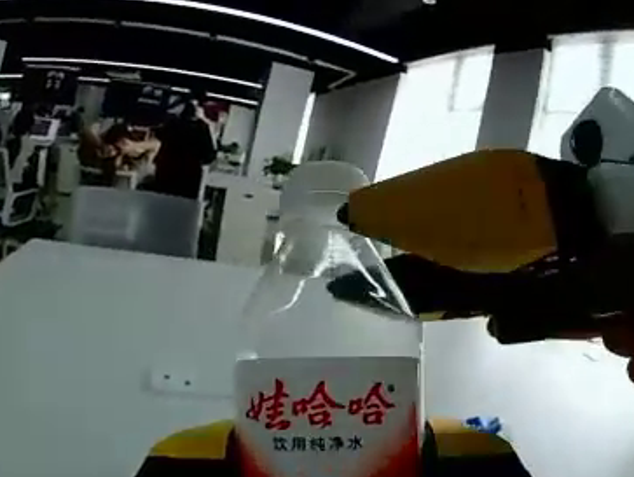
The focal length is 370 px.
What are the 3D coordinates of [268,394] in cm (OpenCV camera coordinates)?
(-1.2, 3.6, 8.0)

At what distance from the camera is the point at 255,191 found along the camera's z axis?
323.0cm

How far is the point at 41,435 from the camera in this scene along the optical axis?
291 millimetres

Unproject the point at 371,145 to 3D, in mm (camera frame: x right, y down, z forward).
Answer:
(751, -1307, 5047)

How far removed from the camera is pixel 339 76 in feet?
19.650

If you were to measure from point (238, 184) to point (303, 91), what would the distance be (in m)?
3.470

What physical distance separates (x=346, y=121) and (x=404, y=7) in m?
2.755

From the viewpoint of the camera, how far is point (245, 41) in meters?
4.924

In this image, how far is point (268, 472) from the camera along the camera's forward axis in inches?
2.89

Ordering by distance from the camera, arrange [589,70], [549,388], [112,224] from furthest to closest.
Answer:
[589,70] > [112,224] > [549,388]

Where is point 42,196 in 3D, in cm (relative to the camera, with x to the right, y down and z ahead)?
(-229.3, -38.8, 245.1)

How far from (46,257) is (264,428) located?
3.211 feet

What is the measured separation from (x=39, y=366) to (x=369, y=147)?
5.026m

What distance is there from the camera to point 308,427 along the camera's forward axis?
0.243 ft

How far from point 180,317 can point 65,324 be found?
23.4cm

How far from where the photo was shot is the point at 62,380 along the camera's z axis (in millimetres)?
398

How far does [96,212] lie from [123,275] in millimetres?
319

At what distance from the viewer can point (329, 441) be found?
0.239 feet

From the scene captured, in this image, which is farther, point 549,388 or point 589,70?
point 589,70

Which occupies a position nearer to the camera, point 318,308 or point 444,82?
point 318,308

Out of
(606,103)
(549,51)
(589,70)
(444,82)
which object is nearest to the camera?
(606,103)

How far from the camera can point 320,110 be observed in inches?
255.90
